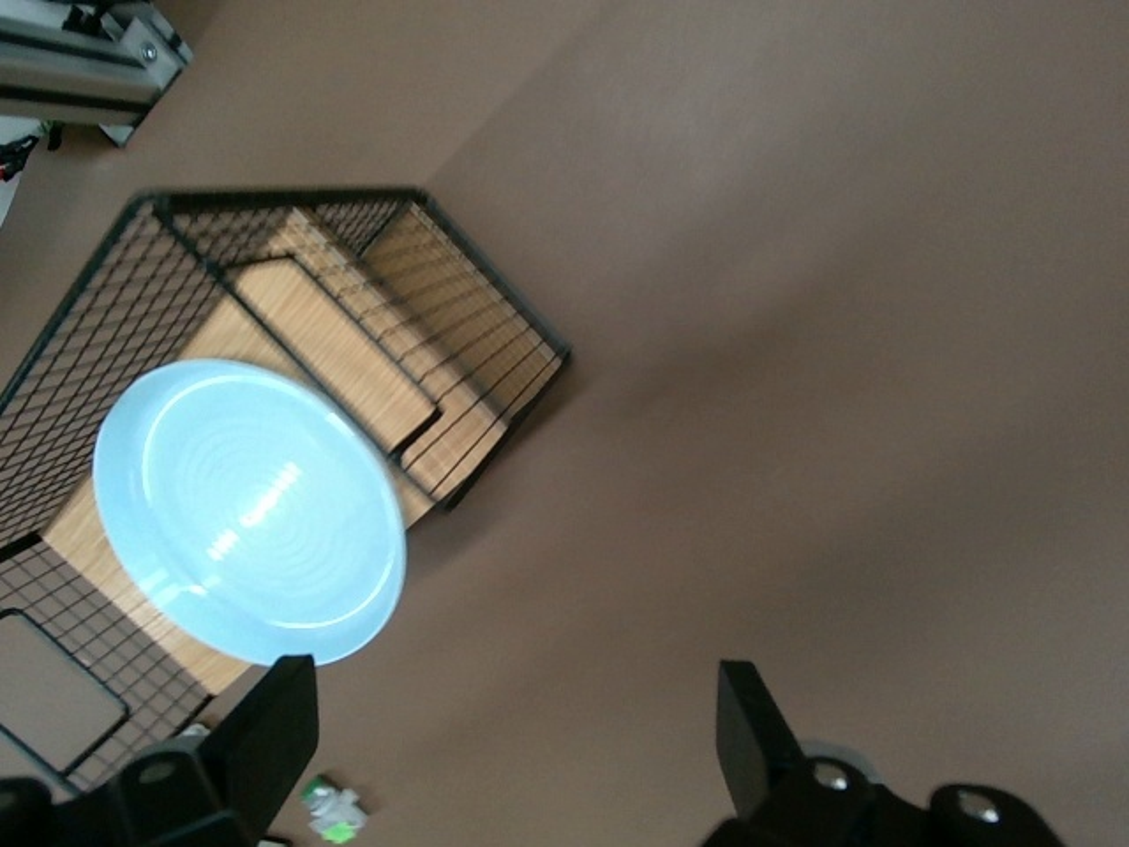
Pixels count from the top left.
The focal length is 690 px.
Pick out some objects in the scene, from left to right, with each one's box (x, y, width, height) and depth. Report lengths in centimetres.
light blue plate: [93, 360, 313, 303], 36.6 cm
white green plastic object: [302, 775, 65, 68], 70.3 cm

